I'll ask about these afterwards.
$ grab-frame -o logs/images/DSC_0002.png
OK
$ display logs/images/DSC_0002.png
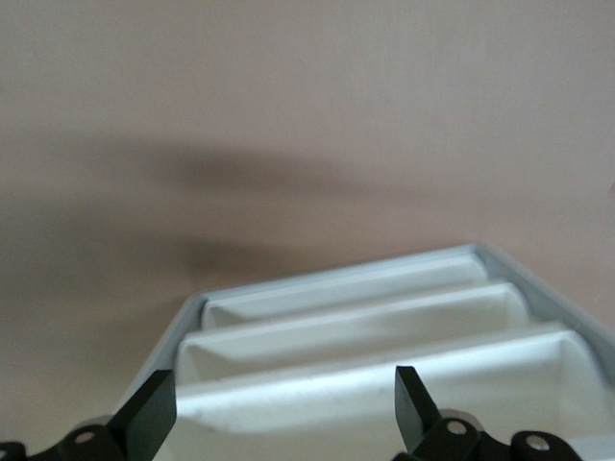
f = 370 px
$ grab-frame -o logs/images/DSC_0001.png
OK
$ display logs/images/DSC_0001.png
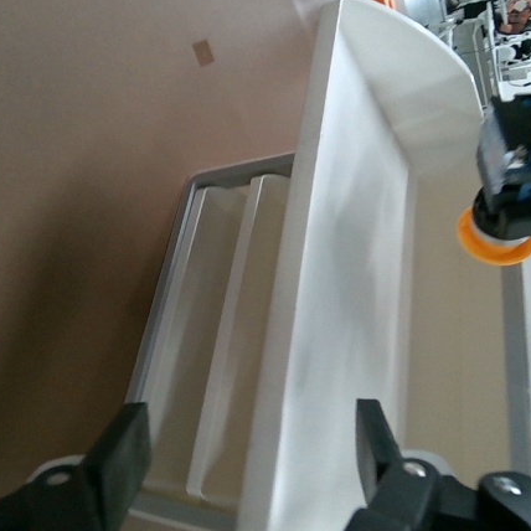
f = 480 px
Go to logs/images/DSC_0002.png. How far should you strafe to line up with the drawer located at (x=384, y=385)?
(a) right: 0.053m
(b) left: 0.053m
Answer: (a)
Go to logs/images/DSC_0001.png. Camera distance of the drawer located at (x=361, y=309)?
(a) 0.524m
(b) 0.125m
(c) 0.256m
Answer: (c)
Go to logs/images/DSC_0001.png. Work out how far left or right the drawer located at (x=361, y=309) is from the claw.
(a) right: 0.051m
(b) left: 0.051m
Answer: (a)
